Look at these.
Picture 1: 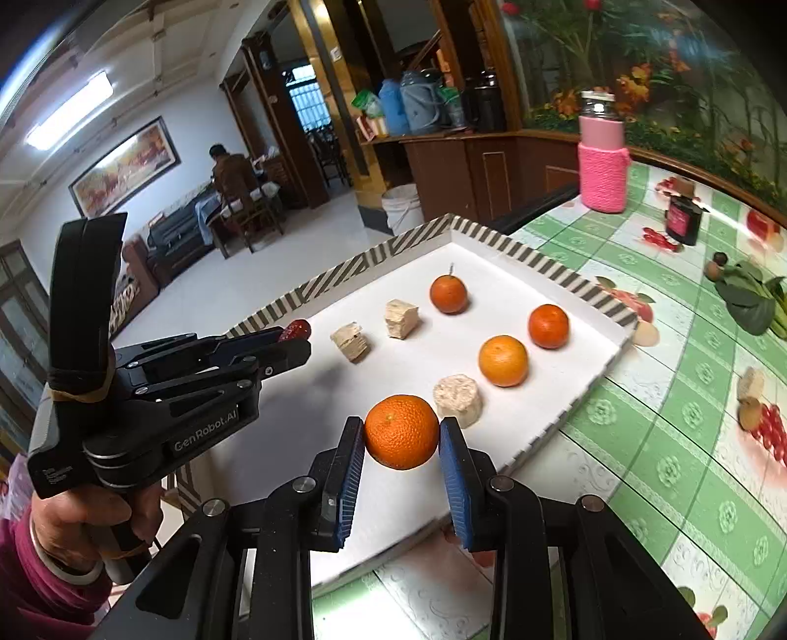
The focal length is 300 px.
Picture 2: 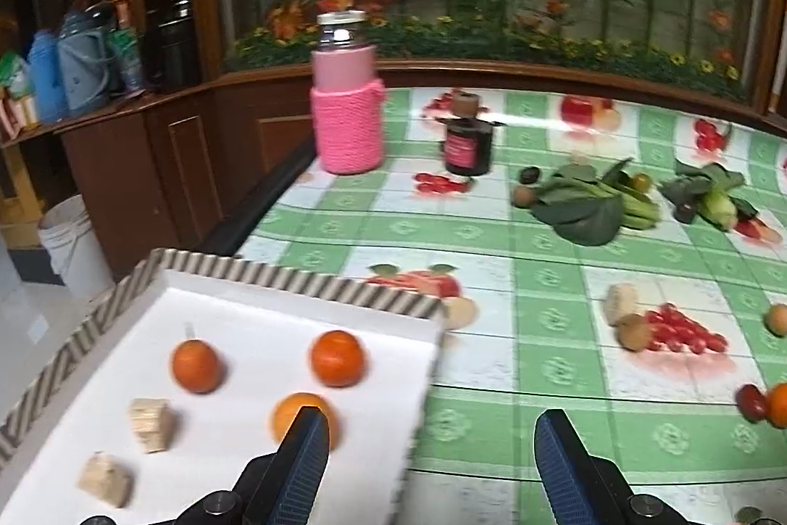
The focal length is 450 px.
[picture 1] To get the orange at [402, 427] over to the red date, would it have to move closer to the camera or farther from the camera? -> farther
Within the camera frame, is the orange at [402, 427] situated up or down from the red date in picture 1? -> down
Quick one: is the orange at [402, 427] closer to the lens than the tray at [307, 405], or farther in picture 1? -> closer
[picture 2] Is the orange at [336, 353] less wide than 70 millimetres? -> yes
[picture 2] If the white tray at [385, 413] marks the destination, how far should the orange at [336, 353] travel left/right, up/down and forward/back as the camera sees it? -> right: 27 millimetres; down: 33 millimetres; forward: 2 millimetres
